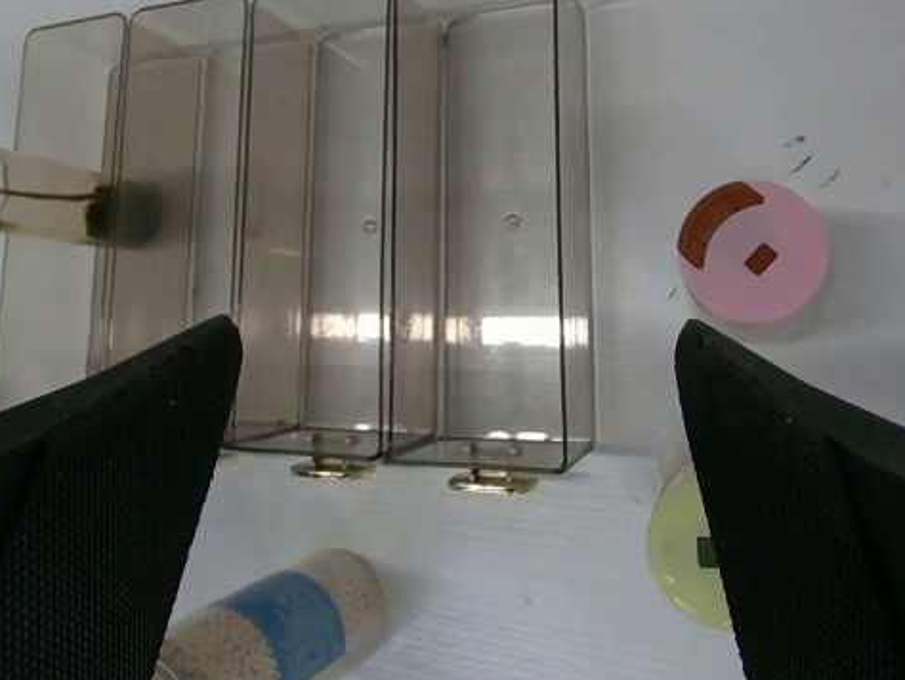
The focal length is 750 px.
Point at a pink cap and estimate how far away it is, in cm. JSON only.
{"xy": [755, 241], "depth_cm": 24.0}
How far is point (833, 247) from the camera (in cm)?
33.0
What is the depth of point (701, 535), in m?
0.234
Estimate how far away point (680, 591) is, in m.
0.234
